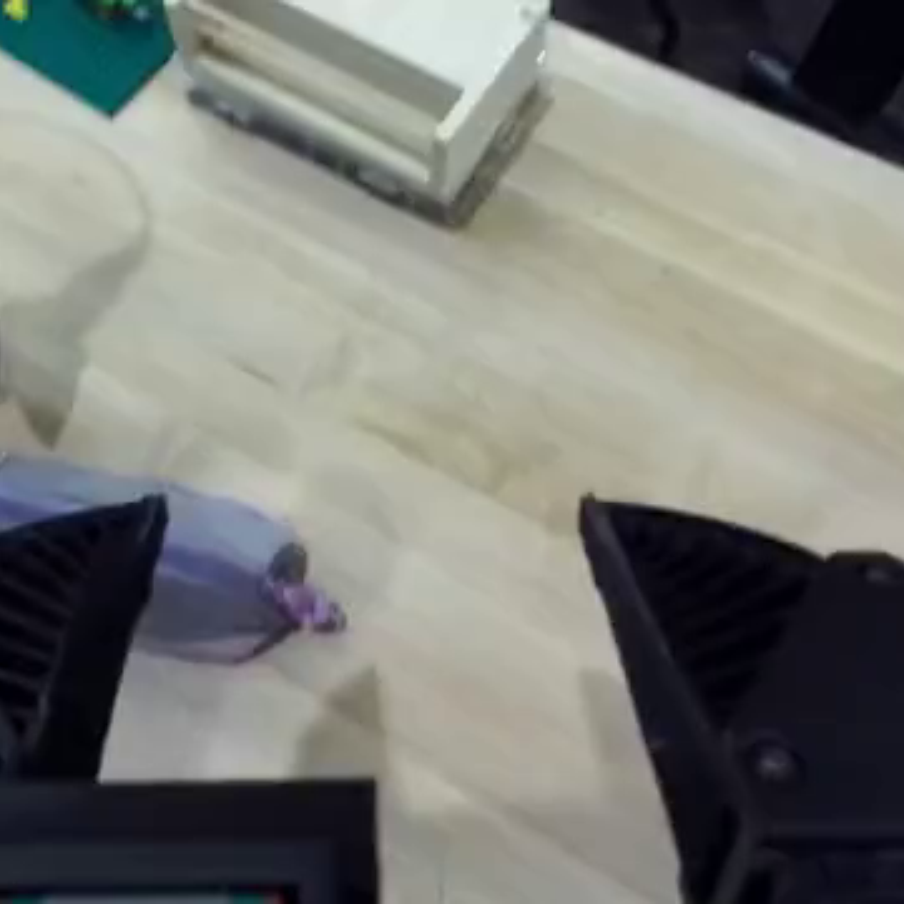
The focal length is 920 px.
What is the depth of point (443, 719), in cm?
45.8
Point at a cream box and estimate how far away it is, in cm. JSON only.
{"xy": [367, 74], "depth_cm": 51.0}
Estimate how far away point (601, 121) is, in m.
0.581
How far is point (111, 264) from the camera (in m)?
0.551
